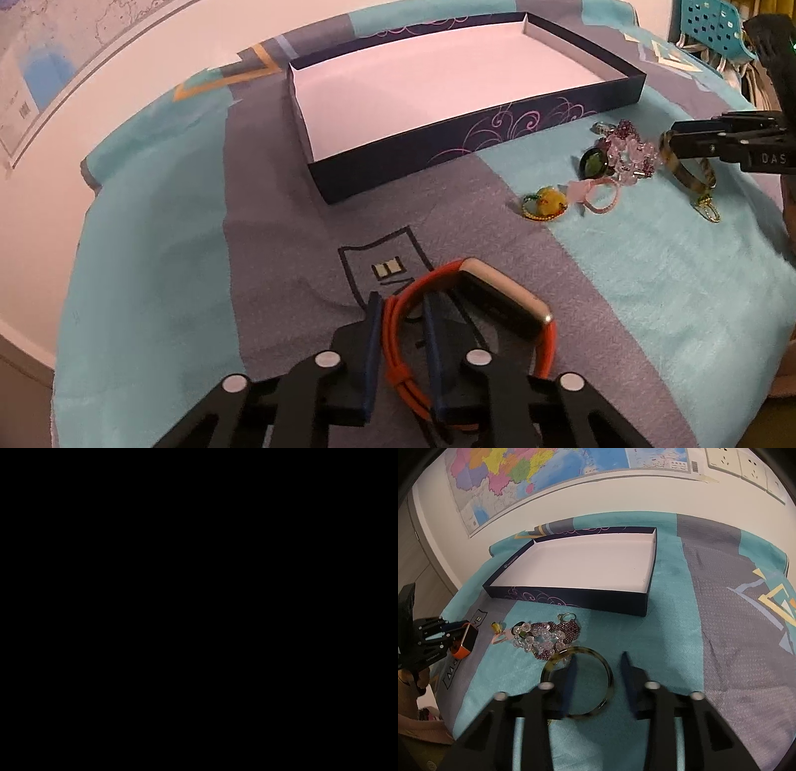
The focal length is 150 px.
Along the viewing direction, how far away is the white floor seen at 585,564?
Approx. 23.6 cm.

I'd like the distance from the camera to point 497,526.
Approx. 41.6 cm.

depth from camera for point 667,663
Approx. 11.6 cm.

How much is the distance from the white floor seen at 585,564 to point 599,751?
Approx. 24.3 cm.

